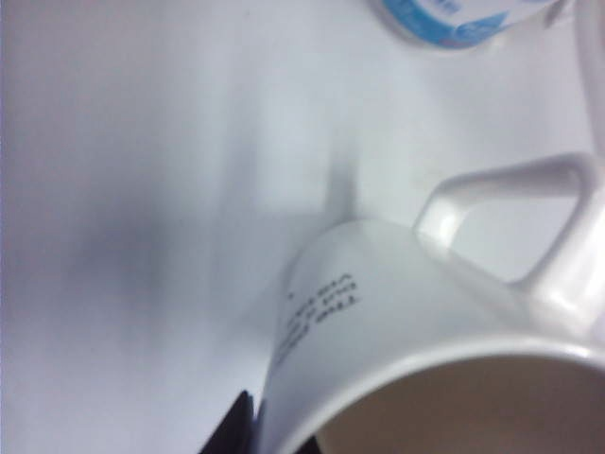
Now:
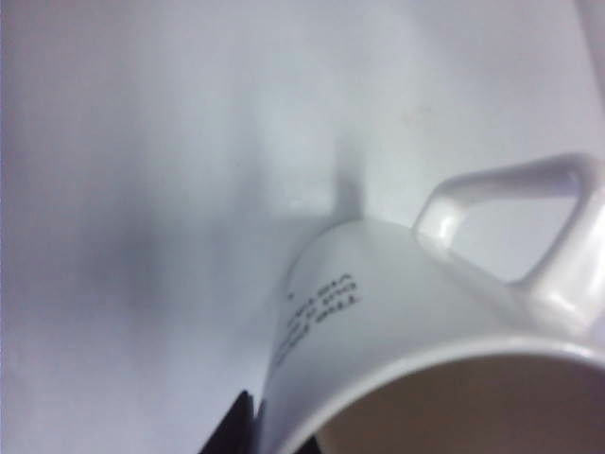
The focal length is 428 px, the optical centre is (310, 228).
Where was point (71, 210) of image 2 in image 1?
[87, 243]
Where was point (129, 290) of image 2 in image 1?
[135, 327]
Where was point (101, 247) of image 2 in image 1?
[112, 282]
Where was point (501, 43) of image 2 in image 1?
[511, 117]
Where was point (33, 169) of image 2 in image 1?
[55, 201]
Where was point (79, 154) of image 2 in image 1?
[103, 190]
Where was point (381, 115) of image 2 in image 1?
[393, 176]
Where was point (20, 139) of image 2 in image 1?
[46, 170]
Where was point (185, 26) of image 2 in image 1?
[218, 77]
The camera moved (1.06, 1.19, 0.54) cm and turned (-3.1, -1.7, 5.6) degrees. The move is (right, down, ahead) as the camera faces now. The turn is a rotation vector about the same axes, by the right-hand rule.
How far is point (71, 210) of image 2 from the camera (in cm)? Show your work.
Match in image 1: (87, 243)
Lens distortion: small
Corrected for the turn = (87, 243) rotated by (3.1, 1.7, -5.6) degrees = (105, 241)
Parallax in x = 105 - 71 = 34 px
Pixels from centre = 105 - 310 = -205 px
Depth = (focal length * move right - pixels from centre * move ahead) / parallax = (428 * 1.06 - (-205) * 0.54) / 34 = (453.68 - (-110.7)) / 34 = 564.38 / 34 = 16.6 cm
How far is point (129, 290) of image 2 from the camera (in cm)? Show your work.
Match in image 1: (135, 327)
Lens distortion: small
Corrected for the turn = (135, 327) rotated by (3.1, 1.7, -5.6) degrees = (161, 317)
Parallax in x = 161 - 129 = 32 px
Pixels from centre = 161 - 310 = -149 px
Depth = (focal length * move right - pixels from centre * move ahead) / parallax = (428 * 1.06 - (-149) * 0.54) / 32 = (453.68 - (-80.46)) / 32 = 534.14 / 32 = 16.7 cm
